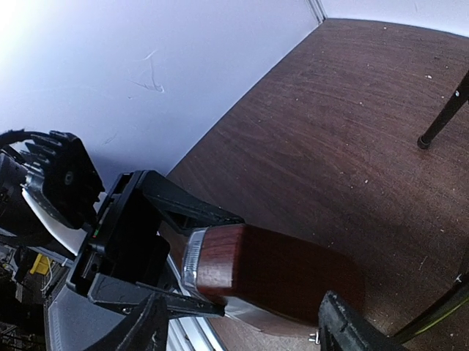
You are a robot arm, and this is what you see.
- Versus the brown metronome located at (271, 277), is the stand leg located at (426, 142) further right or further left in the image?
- right
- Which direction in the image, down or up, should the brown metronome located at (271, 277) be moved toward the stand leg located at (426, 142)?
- up
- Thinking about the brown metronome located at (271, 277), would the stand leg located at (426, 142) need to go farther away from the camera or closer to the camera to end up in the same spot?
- closer
